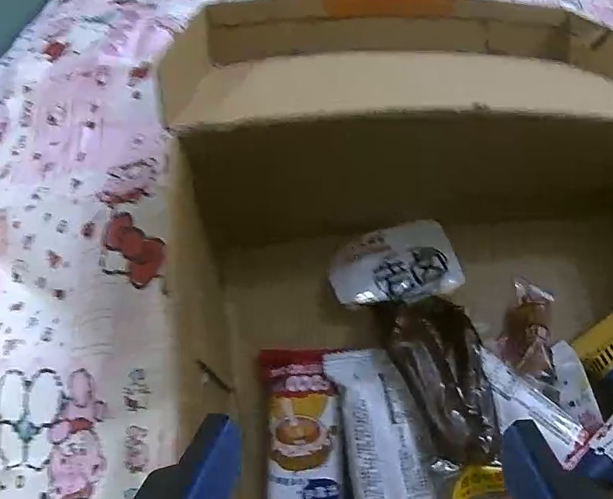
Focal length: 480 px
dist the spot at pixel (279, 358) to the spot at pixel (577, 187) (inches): 7.5
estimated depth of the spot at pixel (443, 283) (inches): 9.8
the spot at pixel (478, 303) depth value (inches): 10.0
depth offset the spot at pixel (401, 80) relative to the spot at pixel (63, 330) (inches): -2.0
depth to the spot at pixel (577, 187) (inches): 9.5
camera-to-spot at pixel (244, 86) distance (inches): 9.1
